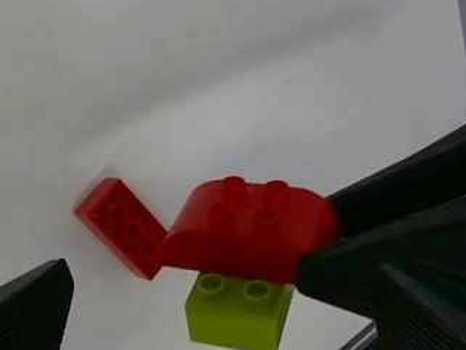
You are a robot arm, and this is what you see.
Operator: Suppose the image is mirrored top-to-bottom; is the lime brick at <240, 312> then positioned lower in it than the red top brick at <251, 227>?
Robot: No.
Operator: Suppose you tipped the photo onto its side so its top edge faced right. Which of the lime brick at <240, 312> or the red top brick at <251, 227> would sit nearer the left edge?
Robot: The lime brick.
